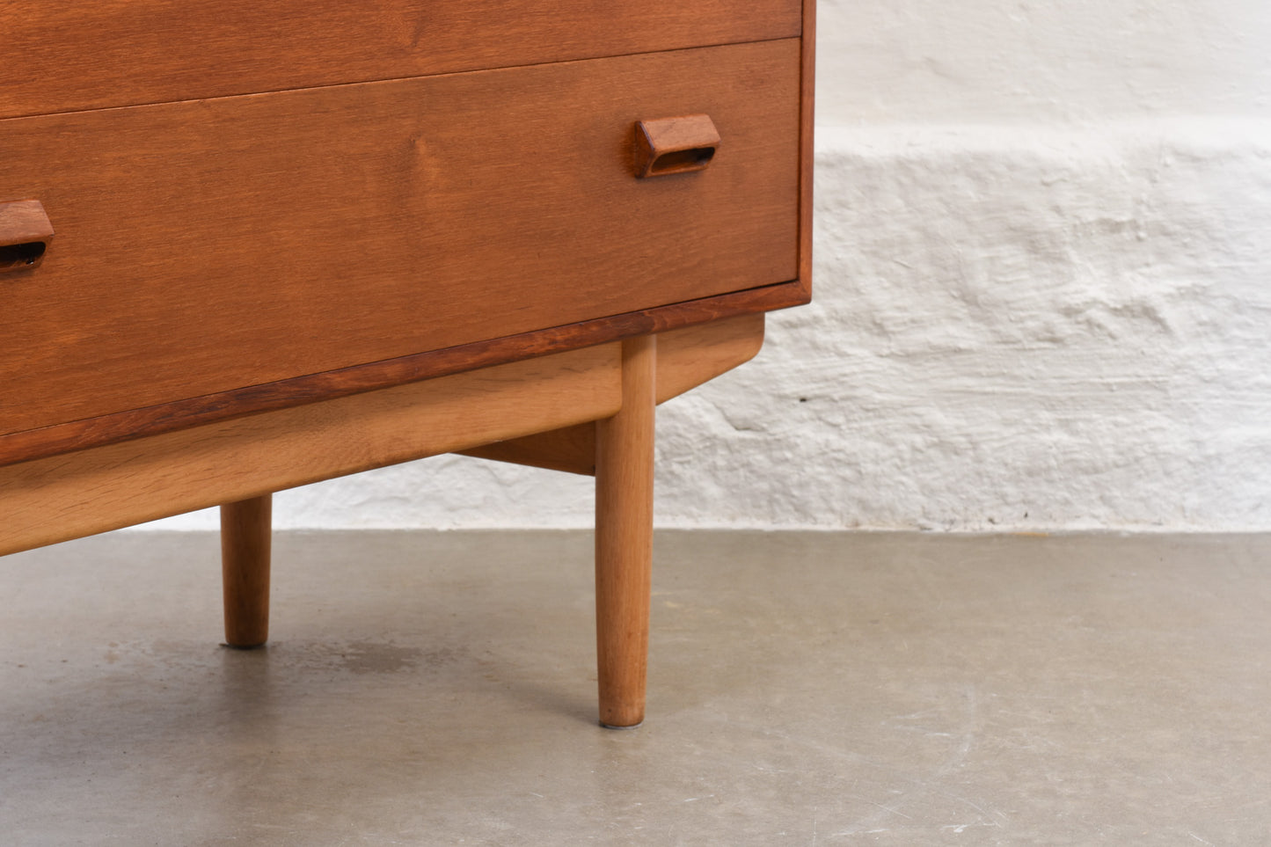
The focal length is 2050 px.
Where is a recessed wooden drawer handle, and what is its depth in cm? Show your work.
Pixel: (675, 145)
Opposite edges: (636, 154), (719, 134)
Apparent size = √((719 − 636)² + (154 − 134)²) = 85 px
Real size ≈ 5.9 cm
Depth = focal length × real size / apparent size = 2050 × 5.9 / 85 = 142.3 cm
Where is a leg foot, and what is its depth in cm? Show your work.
Pixel: (623, 538)
Opposite edges: (616, 725), (634, 339)
Apparent size = √((634 − 616)² + (725 − 339)²) = 386 px
Real size ≈ 29.3 cm
Depth = focal length × real size / apparent size = 2050 × 29.3 / 386 = 155.6 cm
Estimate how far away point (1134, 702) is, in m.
1.65
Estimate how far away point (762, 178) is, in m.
1.50
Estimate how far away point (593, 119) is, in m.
1.40
